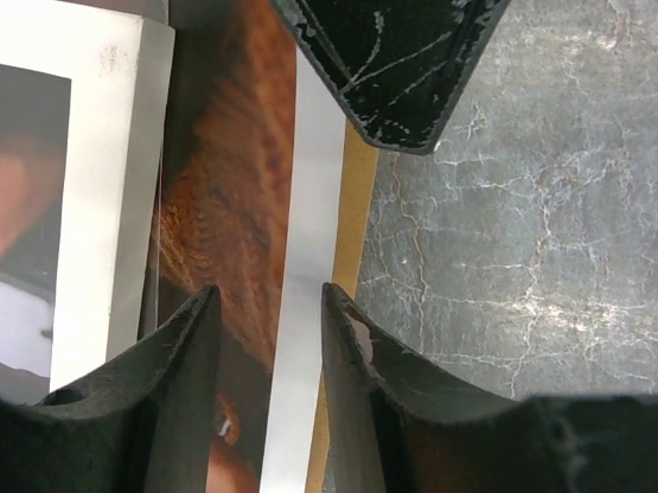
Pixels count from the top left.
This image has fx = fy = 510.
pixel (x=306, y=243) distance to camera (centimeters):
15.8
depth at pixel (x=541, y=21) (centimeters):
14.2
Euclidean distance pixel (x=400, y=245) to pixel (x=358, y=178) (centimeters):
2.6
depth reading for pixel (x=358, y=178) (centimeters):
15.2
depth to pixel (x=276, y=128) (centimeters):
15.1
